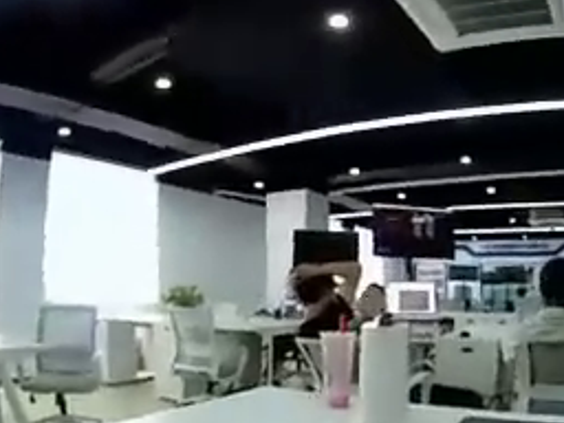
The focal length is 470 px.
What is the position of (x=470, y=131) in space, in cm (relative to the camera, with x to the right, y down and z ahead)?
(199.3, -92.4, 466.3)

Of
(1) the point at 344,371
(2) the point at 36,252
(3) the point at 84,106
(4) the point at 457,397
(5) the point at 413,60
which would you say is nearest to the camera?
(1) the point at 344,371

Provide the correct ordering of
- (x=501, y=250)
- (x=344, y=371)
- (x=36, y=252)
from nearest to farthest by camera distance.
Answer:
(x=344, y=371)
(x=36, y=252)
(x=501, y=250)

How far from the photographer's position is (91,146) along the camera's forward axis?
5.282 m

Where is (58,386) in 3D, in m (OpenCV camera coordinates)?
(-1.488, 1.099, 2.646)

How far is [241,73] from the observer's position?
3.873m

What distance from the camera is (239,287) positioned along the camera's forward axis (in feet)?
21.574

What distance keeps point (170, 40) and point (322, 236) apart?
6.894ft

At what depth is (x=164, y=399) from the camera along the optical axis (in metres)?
3.860

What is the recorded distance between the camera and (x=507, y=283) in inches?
191.53

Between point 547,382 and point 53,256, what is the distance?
187.92 inches

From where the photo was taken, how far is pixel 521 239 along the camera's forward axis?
5257mm

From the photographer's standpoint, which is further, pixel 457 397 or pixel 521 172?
pixel 521 172

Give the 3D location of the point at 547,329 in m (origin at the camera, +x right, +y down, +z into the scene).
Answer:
(1.182, 0.473, 1.770)

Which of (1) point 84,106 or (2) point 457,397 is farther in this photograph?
(1) point 84,106

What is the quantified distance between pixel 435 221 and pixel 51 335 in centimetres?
284.8

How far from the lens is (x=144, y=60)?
3.623 m

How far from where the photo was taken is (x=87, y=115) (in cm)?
425.5

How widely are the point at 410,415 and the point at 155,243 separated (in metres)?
5.400

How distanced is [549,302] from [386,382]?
4.873 ft

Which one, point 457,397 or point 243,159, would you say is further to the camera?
point 243,159

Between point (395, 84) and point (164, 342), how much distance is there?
309.4 cm

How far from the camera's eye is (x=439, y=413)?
92.6cm
